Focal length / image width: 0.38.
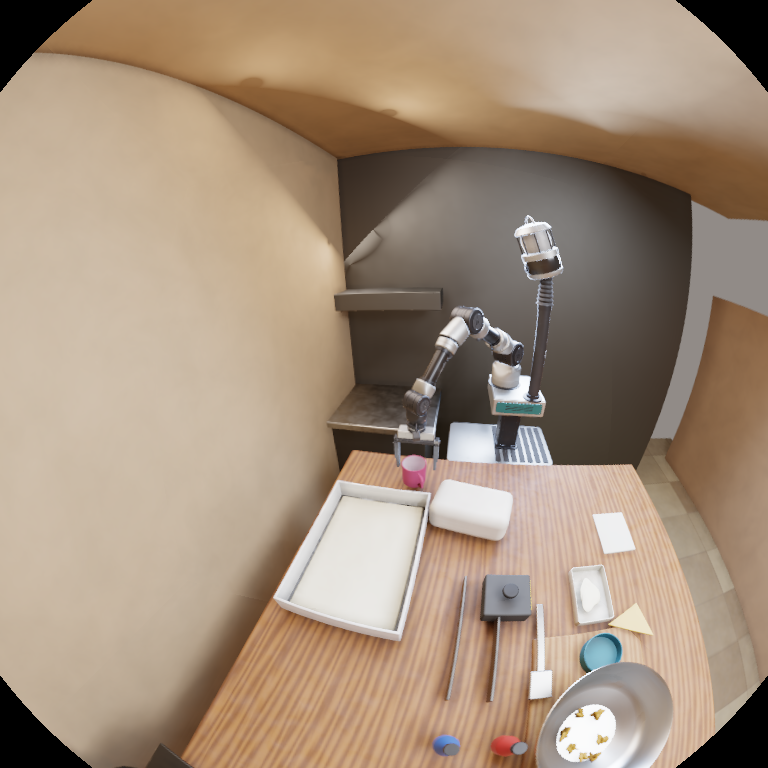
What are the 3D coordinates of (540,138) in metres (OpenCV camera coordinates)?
(0.787, -1.235, 0.937)

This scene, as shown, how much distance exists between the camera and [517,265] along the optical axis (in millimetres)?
1456

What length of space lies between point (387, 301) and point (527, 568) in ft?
4.520

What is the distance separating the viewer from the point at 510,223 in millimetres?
1362

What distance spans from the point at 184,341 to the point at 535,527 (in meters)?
1.229

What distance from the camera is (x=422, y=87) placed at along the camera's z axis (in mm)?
642

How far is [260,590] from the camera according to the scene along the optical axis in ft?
3.101

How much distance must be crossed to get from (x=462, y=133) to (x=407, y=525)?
1760mm

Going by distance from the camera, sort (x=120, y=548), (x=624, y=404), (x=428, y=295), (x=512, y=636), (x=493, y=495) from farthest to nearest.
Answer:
(x=624, y=404) > (x=428, y=295) > (x=493, y=495) > (x=512, y=636) > (x=120, y=548)

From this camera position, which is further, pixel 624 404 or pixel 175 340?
pixel 624 404

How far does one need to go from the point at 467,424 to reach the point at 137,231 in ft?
5.583

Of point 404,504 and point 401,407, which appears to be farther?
point 401,407

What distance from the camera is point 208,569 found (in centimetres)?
69.5

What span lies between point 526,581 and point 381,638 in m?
0.412

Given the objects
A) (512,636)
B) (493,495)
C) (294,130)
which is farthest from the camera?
(294,130)

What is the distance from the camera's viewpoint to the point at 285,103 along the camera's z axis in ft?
2.206

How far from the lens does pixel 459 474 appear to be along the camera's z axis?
43.46 inches

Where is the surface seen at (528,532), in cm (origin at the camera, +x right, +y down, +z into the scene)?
(48.2, 49.5, 79.9)

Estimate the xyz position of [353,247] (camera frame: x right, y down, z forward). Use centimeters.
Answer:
(-18.8, -84.0, 164.8)

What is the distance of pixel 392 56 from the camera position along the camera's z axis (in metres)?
0.458

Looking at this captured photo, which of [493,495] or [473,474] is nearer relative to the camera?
[493,495]

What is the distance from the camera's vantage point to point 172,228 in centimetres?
54.5

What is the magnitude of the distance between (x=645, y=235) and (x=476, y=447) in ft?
5.633
